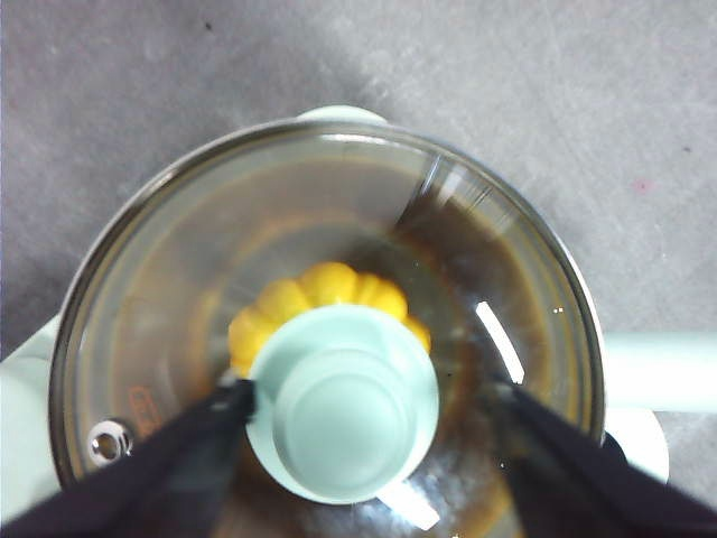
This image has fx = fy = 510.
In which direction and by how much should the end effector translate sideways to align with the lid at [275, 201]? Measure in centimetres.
3.0cm left.

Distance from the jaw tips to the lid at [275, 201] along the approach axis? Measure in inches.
2.2in.

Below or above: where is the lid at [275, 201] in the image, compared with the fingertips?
Above.

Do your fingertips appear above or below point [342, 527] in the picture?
Above.

